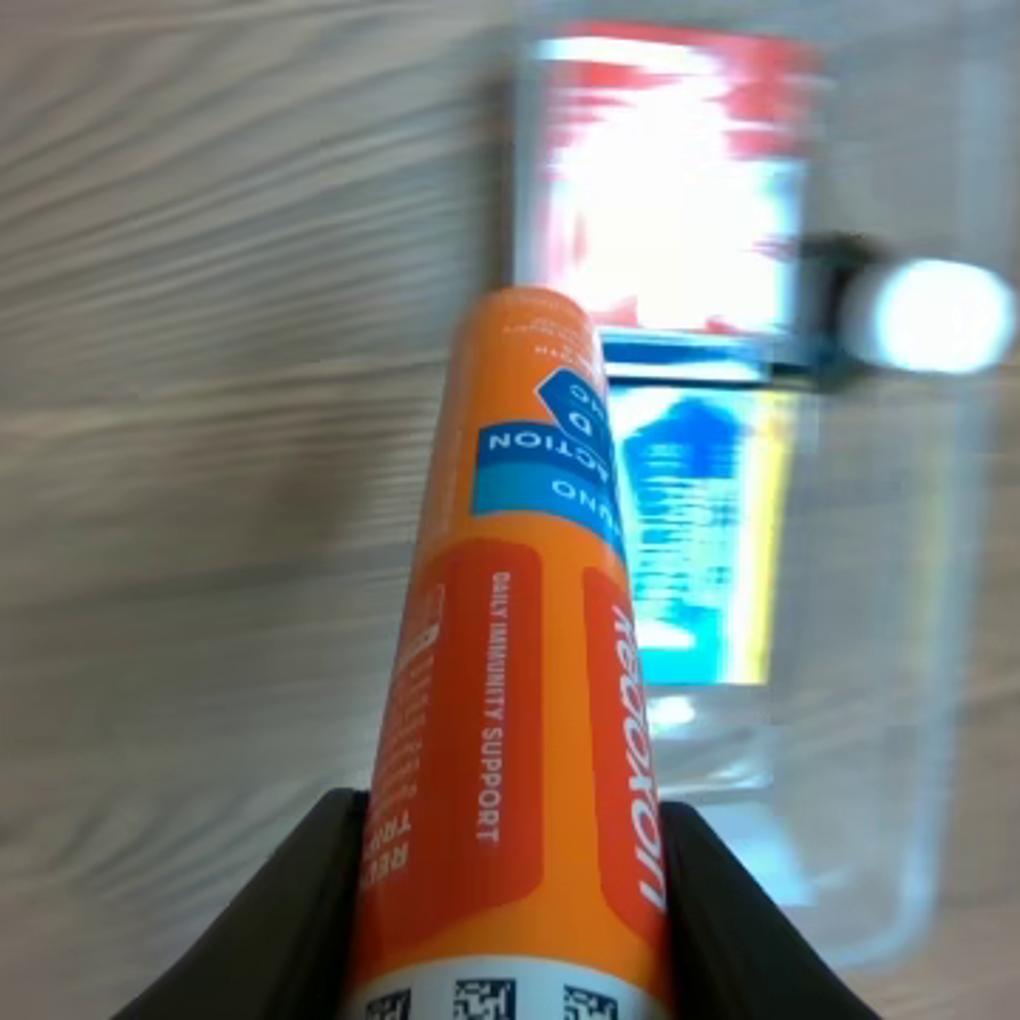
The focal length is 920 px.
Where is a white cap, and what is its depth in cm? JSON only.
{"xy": [933, 310], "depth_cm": 24.8}
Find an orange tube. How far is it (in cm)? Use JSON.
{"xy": [511, 891], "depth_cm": 7.1}
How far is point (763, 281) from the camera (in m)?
0.280
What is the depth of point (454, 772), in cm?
8.1
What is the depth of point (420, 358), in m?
0.348
